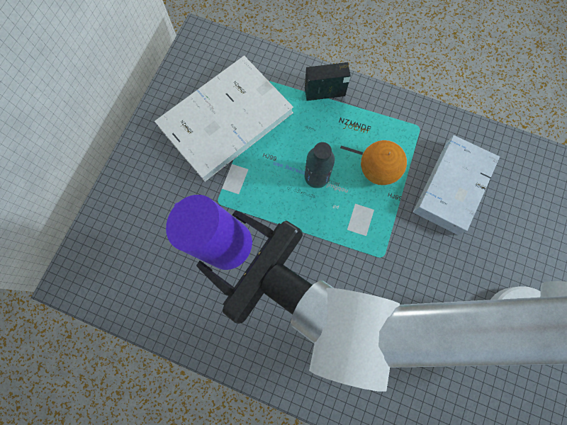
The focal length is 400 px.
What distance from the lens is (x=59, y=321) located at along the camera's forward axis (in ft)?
5.267

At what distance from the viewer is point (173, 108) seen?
2.631 feet

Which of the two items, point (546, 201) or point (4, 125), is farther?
point (546, 201)

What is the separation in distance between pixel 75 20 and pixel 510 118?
178.0cm

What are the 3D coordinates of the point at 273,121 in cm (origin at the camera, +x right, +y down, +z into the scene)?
(-2.0, -17.9, 79.3)

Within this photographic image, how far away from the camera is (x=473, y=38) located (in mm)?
1917

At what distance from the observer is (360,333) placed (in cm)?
43.4

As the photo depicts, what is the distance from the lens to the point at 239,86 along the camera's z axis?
2.667ft

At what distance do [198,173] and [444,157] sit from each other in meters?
0.470

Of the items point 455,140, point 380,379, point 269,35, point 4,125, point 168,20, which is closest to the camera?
point 380,379

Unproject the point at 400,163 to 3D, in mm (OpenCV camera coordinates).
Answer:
(210, -87, 720)

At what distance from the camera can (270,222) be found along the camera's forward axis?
2.522 ft

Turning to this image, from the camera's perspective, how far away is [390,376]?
699 millimetres

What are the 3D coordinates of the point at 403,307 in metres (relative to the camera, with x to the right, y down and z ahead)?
(0.137, 0.108, 0.458)

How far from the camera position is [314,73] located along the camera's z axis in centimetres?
76.2

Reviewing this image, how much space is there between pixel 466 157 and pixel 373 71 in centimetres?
125.4

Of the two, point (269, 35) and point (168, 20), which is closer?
point (168, 20)

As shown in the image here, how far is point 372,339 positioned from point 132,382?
1.402 m

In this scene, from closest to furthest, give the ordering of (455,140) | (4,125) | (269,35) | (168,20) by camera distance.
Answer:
(4,125)
(455,140)
(168,20)
(269,35)

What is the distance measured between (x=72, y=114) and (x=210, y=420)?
1227 mm

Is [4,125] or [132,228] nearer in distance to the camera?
[4,125]

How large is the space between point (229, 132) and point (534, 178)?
60.2 centimetres

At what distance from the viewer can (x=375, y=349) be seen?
0.433 meters
